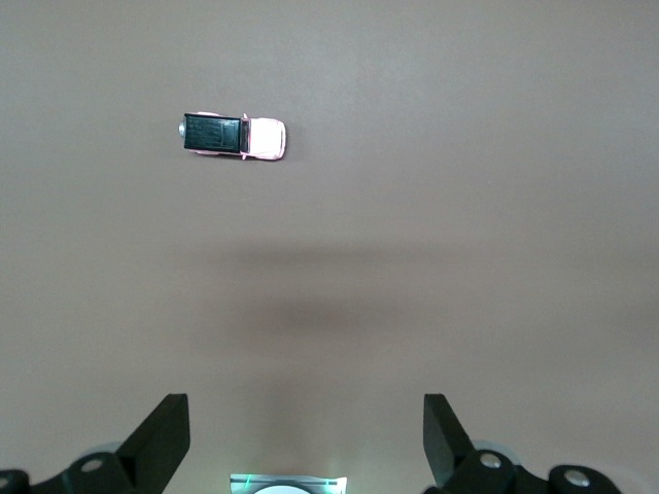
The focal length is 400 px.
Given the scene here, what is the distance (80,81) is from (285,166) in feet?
0.95

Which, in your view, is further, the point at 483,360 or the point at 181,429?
the point at 483,360

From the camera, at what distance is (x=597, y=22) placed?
0.50 metres

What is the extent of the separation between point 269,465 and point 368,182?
1.579ft

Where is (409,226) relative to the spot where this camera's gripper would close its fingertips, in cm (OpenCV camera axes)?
(11.8, -9.7, 40.0)

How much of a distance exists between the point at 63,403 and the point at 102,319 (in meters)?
0.16

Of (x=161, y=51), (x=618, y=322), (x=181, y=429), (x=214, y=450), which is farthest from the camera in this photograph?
(x=214, y=450)

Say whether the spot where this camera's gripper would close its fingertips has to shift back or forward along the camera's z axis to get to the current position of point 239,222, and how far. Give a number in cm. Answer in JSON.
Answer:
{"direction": "forward", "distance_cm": 40.1}

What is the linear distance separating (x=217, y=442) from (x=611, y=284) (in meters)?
0.65

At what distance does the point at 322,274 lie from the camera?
58.0 centimetres

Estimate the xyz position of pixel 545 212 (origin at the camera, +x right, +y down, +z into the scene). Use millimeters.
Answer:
(300, -55, 559)

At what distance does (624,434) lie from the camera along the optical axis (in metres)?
0.64

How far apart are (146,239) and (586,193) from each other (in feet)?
2.05

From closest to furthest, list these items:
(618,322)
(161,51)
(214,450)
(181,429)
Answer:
(181,429) < (161,51) < (618,322) < (214,450)

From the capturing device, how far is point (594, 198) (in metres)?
0.55

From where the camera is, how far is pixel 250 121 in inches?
19.89

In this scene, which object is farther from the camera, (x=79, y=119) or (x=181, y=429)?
(x=79, y=119)

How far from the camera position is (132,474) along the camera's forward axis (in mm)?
112

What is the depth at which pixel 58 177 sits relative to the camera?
0.55 metres

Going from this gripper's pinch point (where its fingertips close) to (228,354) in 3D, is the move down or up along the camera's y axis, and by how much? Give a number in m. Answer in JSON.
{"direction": "down", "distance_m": 0.095}

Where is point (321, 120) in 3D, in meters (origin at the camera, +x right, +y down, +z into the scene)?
(-0.015, -0.175, 0.534)

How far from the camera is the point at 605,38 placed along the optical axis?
0.51 meters

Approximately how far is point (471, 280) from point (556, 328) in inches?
6.11

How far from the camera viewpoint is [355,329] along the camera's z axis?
0.60 metres

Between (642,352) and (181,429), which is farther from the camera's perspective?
(642,352)

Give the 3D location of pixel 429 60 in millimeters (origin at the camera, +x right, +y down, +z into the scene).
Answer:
(126, -248, 515)

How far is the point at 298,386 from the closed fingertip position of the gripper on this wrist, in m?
0.48
